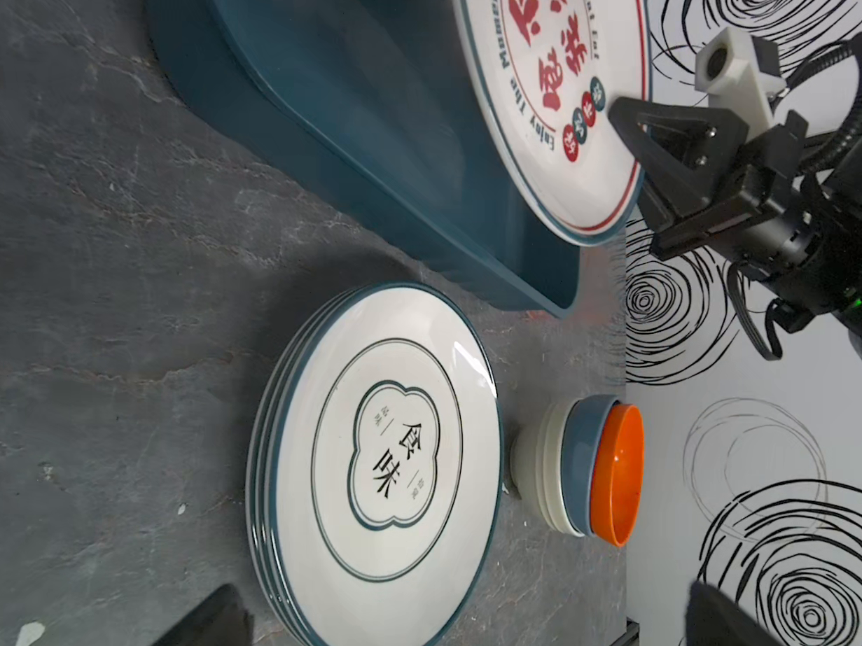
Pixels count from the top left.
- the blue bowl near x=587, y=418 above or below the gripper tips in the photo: above
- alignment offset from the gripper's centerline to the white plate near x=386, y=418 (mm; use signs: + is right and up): (-48, -85)
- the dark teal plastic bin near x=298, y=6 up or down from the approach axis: up
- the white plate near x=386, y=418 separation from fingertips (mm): 204
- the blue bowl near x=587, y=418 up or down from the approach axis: down
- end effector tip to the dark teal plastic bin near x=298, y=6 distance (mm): 295
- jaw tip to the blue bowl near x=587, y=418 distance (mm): 314
